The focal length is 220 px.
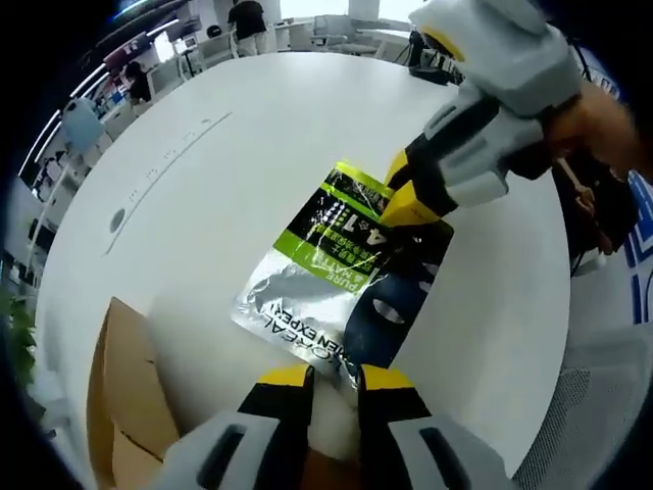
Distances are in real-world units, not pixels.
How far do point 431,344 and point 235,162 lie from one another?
259 millimetres

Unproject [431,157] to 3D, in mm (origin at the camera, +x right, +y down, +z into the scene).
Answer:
(59, -68, 112)

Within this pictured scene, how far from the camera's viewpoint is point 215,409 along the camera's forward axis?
0.386ft

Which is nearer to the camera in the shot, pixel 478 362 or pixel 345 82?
pixel 478 362

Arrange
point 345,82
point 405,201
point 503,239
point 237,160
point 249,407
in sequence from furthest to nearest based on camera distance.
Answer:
point 345,82 > point 237,160 > point 503,239 > point 405,201 > point 249,407

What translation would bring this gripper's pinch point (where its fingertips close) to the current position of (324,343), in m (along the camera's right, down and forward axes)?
(-0.005, 0.001, 0.014)

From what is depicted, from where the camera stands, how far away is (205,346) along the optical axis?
13.5cm

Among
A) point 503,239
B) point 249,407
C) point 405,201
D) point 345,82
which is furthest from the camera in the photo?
point 345,82

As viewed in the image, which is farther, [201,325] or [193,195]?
[193,195]

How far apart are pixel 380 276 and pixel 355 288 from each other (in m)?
0.020

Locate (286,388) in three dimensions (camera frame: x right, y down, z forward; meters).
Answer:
(-0.022, 0.054, 0.083)

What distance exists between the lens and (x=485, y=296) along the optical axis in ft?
0.492

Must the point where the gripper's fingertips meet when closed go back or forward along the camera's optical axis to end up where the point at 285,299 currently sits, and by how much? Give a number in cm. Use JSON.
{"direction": "forward", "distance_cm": 2.5}

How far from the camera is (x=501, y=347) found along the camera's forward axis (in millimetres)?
134

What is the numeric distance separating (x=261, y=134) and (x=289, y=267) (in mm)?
188

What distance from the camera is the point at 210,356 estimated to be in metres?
0.133

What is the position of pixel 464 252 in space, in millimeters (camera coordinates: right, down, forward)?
(112, -13, 164)

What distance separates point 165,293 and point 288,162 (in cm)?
17.5

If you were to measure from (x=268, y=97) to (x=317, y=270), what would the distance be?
32.4 cm

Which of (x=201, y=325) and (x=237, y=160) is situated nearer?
(x=201, y=325)

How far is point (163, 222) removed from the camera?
0.176 meters

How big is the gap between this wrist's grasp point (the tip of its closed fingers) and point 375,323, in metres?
0.037

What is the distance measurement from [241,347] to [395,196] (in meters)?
0.155

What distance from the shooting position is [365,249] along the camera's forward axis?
0.162m

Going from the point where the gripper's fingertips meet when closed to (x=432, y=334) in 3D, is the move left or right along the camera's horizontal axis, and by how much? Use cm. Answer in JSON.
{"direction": "right", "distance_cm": 7.2}

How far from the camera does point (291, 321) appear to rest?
14.4 cm

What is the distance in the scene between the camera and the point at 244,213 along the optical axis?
176mm
